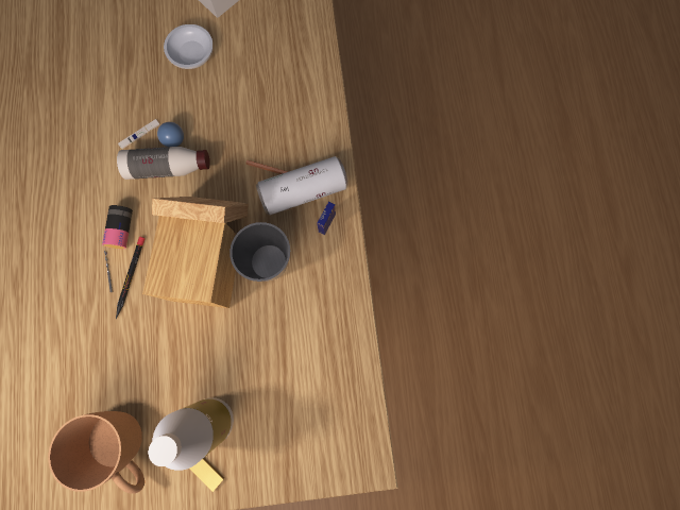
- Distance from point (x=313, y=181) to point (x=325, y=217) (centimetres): 6.0 cm
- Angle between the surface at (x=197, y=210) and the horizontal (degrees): 20 deg
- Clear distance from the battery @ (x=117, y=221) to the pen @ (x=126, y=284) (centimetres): 1.2 cm
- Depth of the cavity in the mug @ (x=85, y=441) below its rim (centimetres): 7.4 cm
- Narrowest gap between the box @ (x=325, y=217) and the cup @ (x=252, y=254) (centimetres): 5.2 cm
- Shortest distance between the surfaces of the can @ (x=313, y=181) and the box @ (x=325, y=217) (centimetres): 1.9 cm
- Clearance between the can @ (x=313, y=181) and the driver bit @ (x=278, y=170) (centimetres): 1.3 cm
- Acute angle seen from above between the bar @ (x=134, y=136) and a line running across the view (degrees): 37 deg
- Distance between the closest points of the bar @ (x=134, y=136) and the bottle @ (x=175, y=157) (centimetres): 2.5 cm
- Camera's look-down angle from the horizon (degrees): 79 deg
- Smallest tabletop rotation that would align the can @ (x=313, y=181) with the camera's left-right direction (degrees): 20 deg
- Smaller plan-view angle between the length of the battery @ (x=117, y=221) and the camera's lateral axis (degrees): 86 deg
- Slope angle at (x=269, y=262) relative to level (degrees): 0 deg
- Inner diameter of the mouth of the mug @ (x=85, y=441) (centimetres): 8.6 cm
